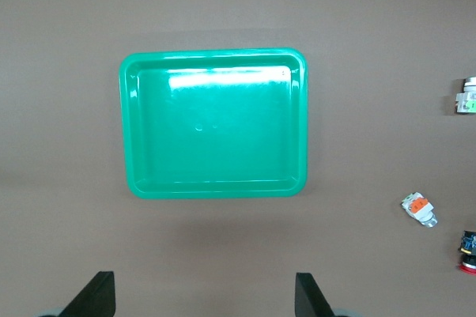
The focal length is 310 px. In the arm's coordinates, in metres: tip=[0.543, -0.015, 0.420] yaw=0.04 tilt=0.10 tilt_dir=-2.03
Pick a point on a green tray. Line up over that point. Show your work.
Green tray: at (216, 120)
Spot straight below the gripper: (230, 158)
Error right in the picture ≈ -0.026 m
Error up in the picture ≈ 0.071 m
Picture right, in the arm's axes = (cos(yaw), sin(yaw)) = (cos(0.04), sin(0.04)) = (0.999, 0.040)
Picture up, in the arm's axes = (-sin(yaw), cos(yaw)) = (-0.040, 0.999)
Move = error right × picture right + error up × picture up = -0.026 × (0.999, 0.040) + 0.071 × (-0.040, 0.999) = (-0.029, 0.070) m
Target = tip + move = (0.543, -0.015) + (-0.029, 0.070) = (0.514, 0.055) m
Distance to move = √((-0.029)² + 0.070²) = 0.076 m
Lined up already (within 0.02 m)? 0.076 ≥ 0.02, so no
